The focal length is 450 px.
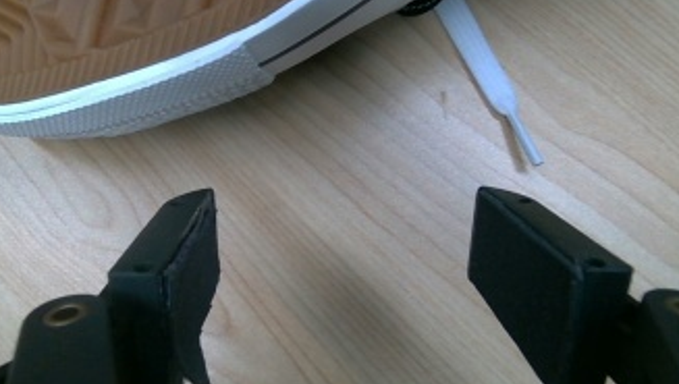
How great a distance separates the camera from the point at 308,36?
0.102 meters

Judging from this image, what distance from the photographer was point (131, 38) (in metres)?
0.095

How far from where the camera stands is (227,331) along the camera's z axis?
0.440ft

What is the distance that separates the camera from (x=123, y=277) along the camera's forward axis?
6.4 cm

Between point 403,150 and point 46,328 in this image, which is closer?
point 46,328

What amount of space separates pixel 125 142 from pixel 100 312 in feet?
0.308

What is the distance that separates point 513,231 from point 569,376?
0.025 m

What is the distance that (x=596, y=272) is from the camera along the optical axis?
0.224 ft

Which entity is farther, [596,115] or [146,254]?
[596,115]

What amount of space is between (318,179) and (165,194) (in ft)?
0.162

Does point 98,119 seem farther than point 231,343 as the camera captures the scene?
No

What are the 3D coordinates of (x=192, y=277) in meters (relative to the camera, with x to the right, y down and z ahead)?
(-0.025, 0.015, 0.076)

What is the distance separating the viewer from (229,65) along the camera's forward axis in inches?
3.76

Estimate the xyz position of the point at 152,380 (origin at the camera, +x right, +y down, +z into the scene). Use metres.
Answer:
(-0.029, 0.029, 0.068)

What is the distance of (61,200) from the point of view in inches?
5.38

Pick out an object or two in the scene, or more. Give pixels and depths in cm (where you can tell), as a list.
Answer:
- flat white lace (493,77)
- sneaker (125,32): 9.5 cm

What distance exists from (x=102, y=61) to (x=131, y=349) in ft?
0.210

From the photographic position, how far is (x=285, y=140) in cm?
14.7
